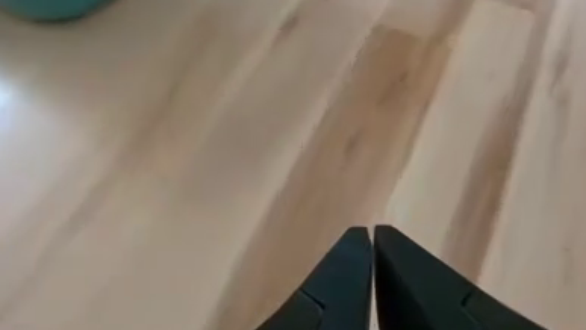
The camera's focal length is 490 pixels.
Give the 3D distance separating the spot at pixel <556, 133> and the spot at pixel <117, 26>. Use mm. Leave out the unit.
228
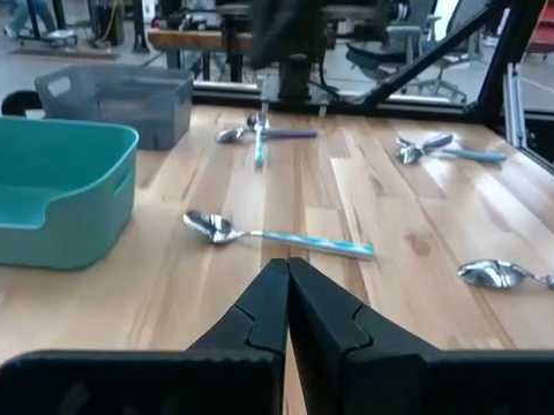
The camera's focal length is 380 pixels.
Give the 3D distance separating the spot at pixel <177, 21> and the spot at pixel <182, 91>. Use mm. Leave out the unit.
1375
